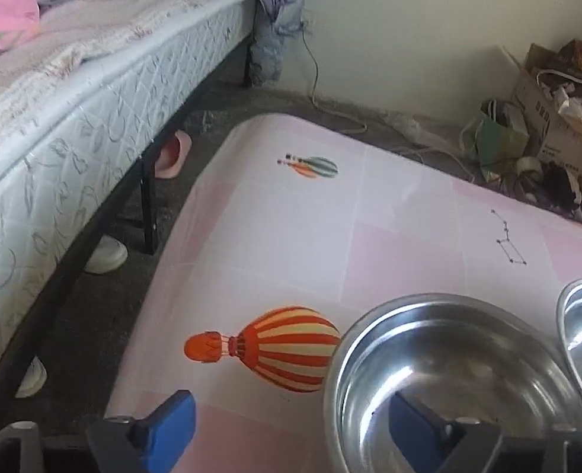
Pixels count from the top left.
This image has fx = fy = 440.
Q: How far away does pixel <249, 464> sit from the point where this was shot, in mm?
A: 201mm
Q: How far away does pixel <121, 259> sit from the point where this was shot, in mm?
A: 922mm
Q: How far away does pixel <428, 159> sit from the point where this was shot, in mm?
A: 1486mm
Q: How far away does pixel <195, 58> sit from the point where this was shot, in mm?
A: 964mm
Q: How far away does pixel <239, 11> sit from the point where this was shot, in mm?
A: 1230mm
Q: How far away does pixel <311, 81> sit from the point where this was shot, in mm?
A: 1694mm
